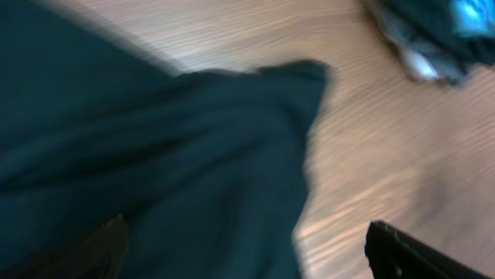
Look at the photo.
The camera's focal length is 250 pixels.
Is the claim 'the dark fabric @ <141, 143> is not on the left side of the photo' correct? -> No.
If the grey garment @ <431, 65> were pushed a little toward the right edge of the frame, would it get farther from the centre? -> Yes.
